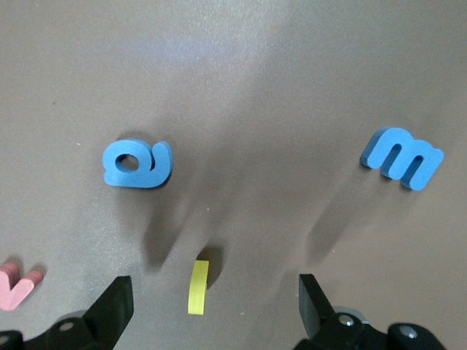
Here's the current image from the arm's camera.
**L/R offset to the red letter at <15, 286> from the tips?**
left by 10.9 cm

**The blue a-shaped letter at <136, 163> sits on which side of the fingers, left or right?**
left

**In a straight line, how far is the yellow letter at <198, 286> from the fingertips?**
approximately 2.5 cm

